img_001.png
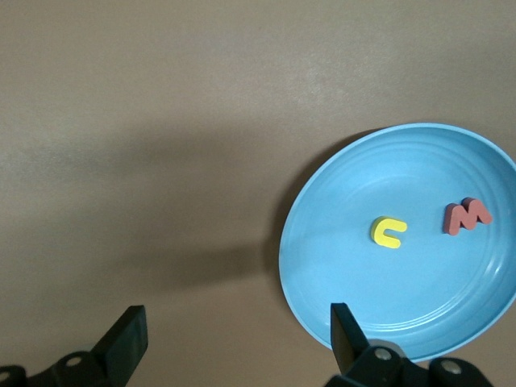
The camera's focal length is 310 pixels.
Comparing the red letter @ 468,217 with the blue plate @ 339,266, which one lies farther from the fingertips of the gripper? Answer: The red letter
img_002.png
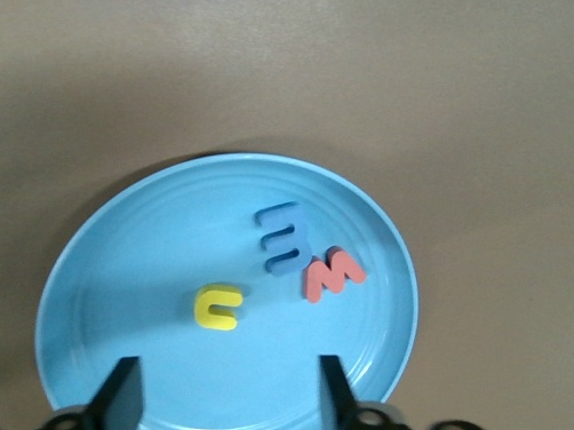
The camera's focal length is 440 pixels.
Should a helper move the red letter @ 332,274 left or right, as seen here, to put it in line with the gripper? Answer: Left
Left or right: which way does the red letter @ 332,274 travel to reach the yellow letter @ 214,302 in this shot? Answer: Left
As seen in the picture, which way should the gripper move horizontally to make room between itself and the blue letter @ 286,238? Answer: Left
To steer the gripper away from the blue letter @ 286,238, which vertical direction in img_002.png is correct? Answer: Down
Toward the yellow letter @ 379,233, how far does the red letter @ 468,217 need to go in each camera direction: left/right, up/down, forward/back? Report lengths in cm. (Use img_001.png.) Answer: Left 7.0 cm; down 1.3 cm; forward 0.0 cm
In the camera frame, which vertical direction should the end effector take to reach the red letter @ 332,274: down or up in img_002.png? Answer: Up
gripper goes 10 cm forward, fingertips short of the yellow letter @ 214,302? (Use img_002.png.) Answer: Nope
